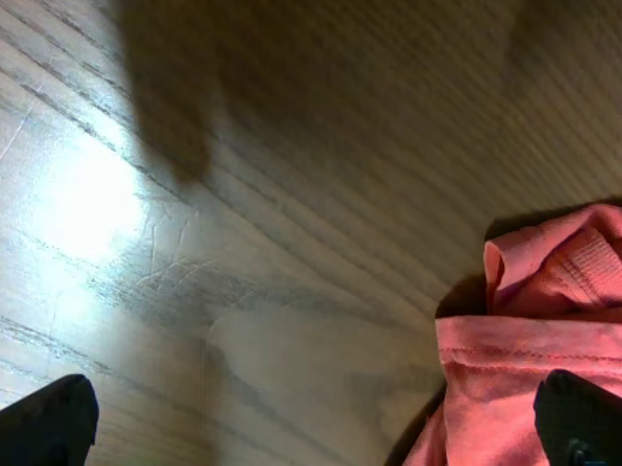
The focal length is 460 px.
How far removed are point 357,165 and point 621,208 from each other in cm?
10.1

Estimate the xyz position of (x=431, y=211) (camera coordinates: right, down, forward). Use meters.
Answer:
(0.042, -0.007, 0.158)

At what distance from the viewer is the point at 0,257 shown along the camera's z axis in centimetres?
14.2

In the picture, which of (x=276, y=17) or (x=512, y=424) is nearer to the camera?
(x=276, y=17)

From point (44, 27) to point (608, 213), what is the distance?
0.613ft

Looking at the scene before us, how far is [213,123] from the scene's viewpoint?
0.133m

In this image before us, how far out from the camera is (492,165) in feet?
0.503

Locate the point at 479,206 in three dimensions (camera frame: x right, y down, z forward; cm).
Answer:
(5.9, -0.9, 16.0)

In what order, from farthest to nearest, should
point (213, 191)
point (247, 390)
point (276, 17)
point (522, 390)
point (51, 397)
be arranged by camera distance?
point (247, 390)
point (522, 390)
point (213, 191)
point (276, 17)
point (51, 397)

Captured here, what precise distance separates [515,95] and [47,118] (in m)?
0.137

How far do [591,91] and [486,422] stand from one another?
12.2cm

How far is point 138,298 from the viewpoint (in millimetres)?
157

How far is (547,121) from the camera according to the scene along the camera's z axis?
0.488 feet

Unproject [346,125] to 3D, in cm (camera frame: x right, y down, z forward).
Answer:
(1.1, -3.3, 13.9)

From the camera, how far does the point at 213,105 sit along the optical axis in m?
0.131

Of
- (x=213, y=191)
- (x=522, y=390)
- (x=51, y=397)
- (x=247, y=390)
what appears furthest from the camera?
(x=247, y=390)

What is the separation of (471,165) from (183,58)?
95mm

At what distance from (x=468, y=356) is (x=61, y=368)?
0.484 ft

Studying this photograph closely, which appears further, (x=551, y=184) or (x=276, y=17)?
(x=551, y=184)

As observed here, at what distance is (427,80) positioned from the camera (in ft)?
0.447

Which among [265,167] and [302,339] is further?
[302,339]

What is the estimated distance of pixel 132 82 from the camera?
125mm

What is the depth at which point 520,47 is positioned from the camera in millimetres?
136
